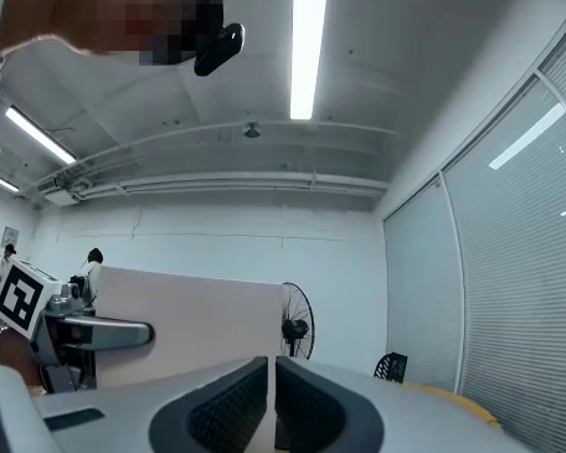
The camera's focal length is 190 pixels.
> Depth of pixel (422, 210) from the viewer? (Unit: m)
Pixel (422, 210) sits about 1.742 meters away.
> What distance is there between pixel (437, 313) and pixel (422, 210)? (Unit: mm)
My estimate is 1020 millimeters.
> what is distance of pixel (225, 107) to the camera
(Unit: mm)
It's about 2638 millimeters away.
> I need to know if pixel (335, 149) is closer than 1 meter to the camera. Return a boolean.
false
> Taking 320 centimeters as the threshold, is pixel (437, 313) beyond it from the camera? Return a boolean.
false
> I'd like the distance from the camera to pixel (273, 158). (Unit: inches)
It's 120.9 inches away.
